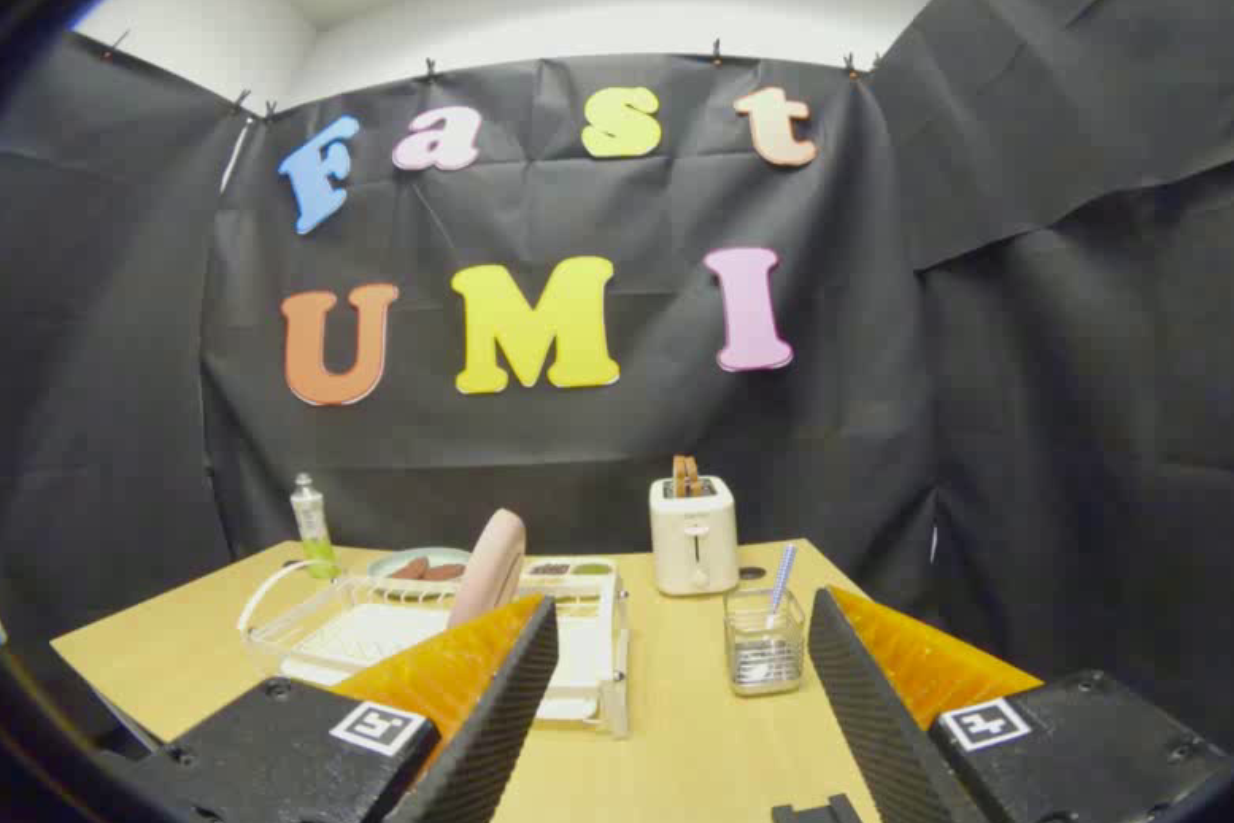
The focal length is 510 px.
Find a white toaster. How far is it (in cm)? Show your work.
Position in the image: (693, 534)
Edge pixels: (653, 539), (735, 532)
Size in the image = sqrt((735 - 653)**2 + (539 - 532)**2) = 82 px
Real size ~ 12.1 cm
Distance = focal length * real size / size in the image = 510 * 12.1 / 82 = 75.3 cm
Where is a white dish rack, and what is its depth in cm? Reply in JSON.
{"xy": [402, 626], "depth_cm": 54.0}
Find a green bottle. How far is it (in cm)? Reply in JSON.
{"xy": [312, 526], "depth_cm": 67.3}
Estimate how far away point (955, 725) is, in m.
0.06
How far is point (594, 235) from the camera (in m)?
1.06
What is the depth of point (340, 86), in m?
0.97
